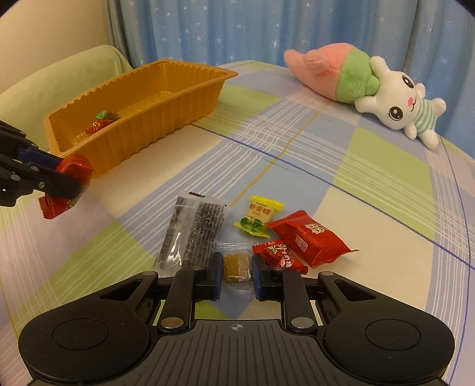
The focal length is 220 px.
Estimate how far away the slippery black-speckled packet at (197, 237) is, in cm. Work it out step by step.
True size ≈ 3.9 cm
Edges: (168, 227), (215, 244)
Size in pixels = sqrt((215 - 168)^2 + (244 - 227)^2) = 50 px
Depth = focal length * true size / size in pixels = 220 * 3.9 / 50 = 17.2 cm
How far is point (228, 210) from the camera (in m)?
0.208
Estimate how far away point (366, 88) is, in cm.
31.7
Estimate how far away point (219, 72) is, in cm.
29.9
